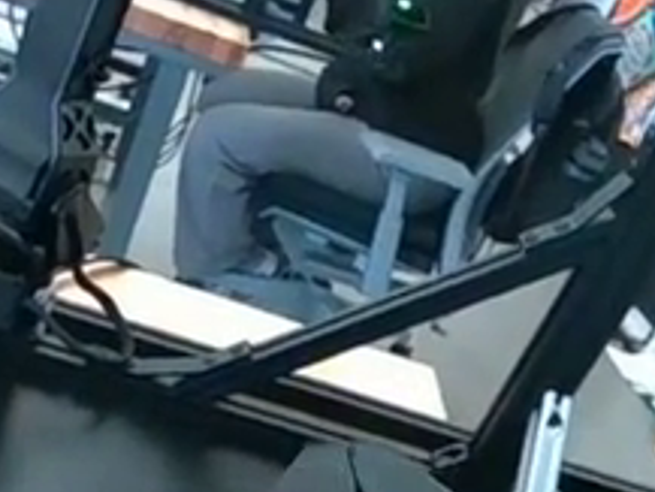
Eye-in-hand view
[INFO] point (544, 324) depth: 26 inches
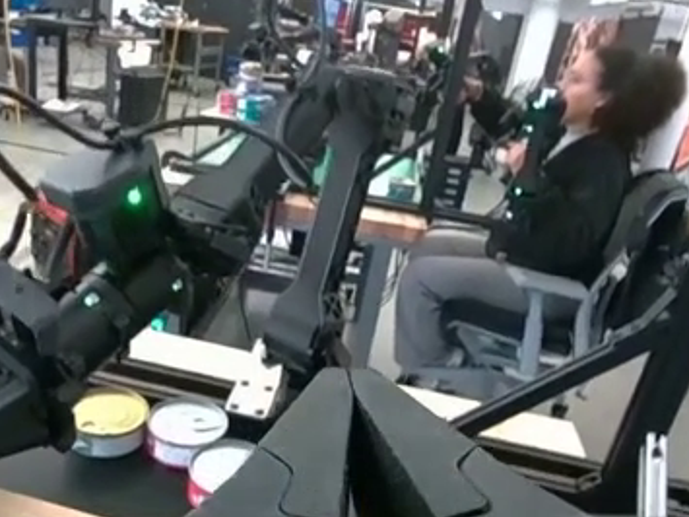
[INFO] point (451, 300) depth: 89 inches
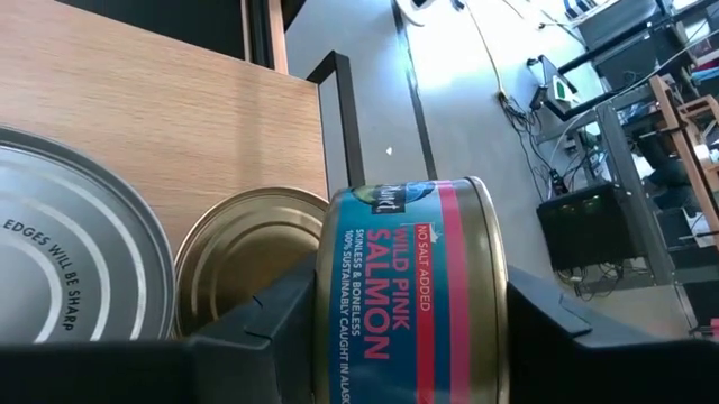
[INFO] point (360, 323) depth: 3 inches
